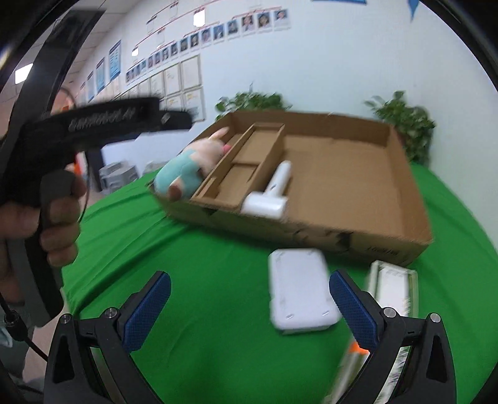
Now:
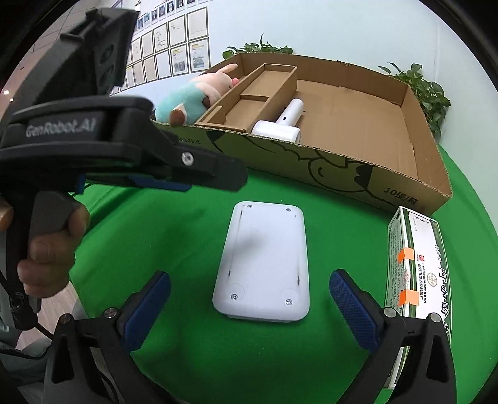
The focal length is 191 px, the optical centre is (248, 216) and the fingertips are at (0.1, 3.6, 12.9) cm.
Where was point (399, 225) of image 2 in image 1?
[370, 282]
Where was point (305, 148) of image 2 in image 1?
[288, 223]
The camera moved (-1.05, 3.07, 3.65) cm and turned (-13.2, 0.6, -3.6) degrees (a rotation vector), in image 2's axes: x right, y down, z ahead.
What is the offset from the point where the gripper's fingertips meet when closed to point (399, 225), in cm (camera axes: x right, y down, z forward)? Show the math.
Match in image 1: (370, 282)
Lens distortion: too large to triangulate
Estimated depth ≈ 15.1 cm
Right of the camera ≈ 15.6 cm
Down from the camera ≈ 0.9 cm
Offset = (right, down, depth) − fingertips = (15.6, 0.9, 15.1) − (0.1, 3.6, 12.9) = (15.5, -2.7, 2.2) cm
Between the fingers? no
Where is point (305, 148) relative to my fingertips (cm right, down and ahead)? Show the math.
Match in image 1: (288, 223)
Lens distortion: too large to triangulate
Estimated depth ≈ 18.3 cm
Right of the camera ≈ 5.9 cm
Down from the camera ≈ -7.2 cm
Offset = (right, down, depth) − fingertips = (5.9, -7.2, 18.3) − (0.1, 3.6, 12.9) = (5.8, -10.8, 5.4) cm
Between the fingers? no
